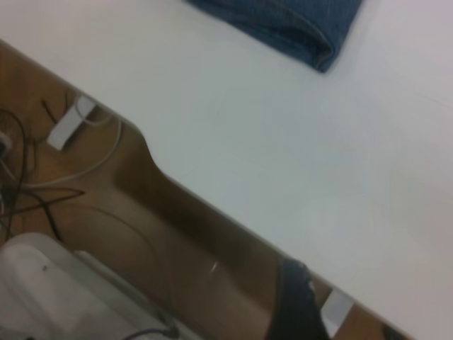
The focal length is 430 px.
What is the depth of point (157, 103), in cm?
43.0
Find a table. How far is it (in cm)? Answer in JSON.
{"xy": [297, 156], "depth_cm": 39.9}
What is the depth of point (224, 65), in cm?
43.4
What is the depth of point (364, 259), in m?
0.367
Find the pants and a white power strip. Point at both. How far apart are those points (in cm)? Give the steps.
Pants: at (297, 25), depth ≈ 42.1 cm
White power strip: at (67, 127), depth ≈ 147.3 cm
Difference in the image plane ≈ 60.1 cm
Depth difference = 147.3 - 42.1 = 105.2 cm
Total distance = sqrt(difference in the image plane^2 + depth difference^2) = sqrt(60.1^2 + 105.2^2) = 121.2 cm
